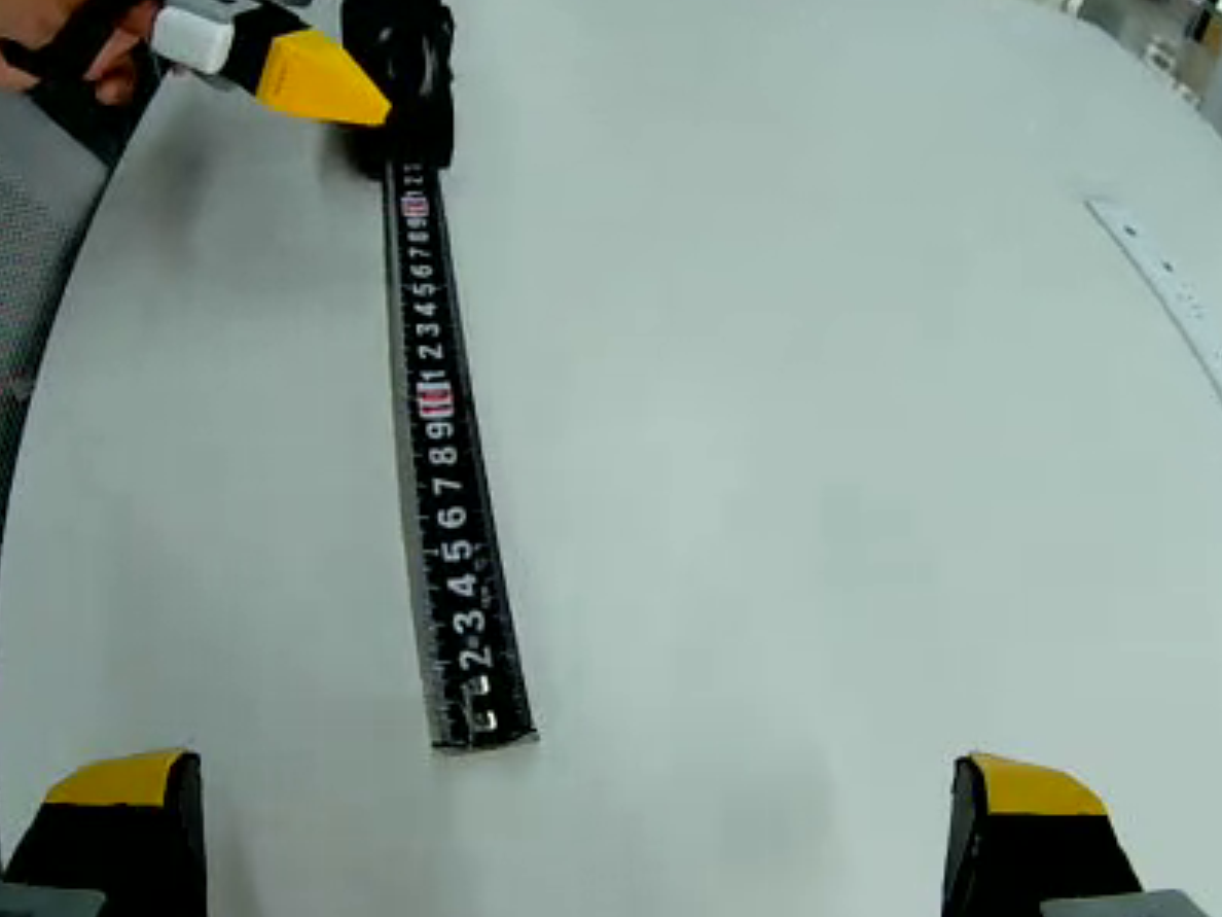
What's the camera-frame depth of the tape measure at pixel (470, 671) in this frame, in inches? 6.0 inches
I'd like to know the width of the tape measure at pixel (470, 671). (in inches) 0.9 inches
